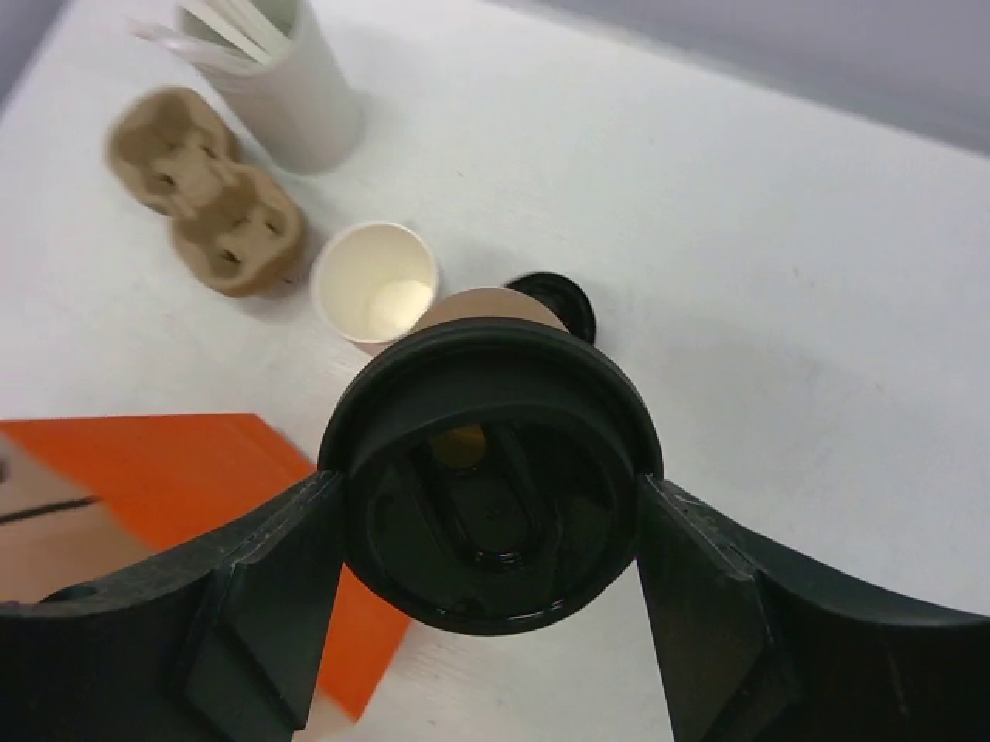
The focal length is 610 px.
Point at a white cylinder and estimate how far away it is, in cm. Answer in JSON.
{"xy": [297, 104], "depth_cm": 52.3}
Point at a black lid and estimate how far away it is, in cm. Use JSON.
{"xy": [489, 441], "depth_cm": 14.6}
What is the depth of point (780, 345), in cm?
52.5
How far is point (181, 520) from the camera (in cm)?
31.8
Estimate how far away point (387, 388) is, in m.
0.146
